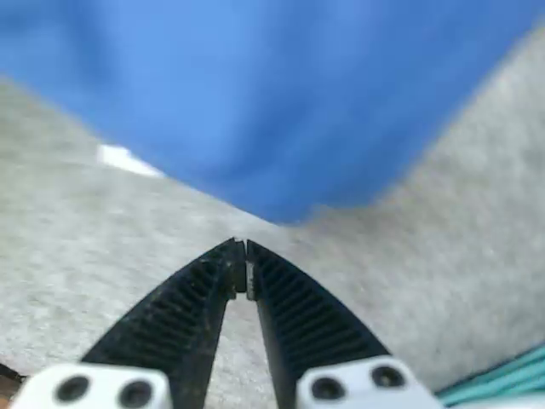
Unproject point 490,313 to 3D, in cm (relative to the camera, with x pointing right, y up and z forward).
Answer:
(9.0, -4.6, 15.6)

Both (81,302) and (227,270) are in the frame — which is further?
(81,302)

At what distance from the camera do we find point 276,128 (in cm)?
11.9

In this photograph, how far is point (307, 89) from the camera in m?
0.11

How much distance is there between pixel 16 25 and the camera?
0.11 meters

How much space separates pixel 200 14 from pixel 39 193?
94mm

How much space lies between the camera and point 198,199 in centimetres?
13.9

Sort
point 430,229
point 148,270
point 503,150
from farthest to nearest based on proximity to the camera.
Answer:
point 148,270
point 430,229
point 503,150

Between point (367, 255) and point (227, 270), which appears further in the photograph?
point (367, 255)

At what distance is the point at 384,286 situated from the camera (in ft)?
0.50

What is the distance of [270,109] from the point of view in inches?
4.54

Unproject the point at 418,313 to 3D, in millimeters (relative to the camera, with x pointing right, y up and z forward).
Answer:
(63, -47, 161)

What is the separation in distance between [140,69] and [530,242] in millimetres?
139

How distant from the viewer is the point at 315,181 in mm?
128

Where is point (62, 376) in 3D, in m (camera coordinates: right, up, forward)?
(-0.039, -0.034, 0.074)

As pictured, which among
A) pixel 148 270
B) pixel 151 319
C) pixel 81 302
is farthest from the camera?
pixel 81 302

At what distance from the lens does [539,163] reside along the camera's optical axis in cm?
11.5

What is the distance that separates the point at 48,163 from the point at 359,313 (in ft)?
0.44

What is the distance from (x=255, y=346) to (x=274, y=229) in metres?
0.08

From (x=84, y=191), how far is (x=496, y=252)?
150 millimetres

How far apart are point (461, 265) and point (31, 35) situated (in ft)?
0.52

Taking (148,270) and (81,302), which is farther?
(81,302)

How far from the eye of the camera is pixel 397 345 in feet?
0.57
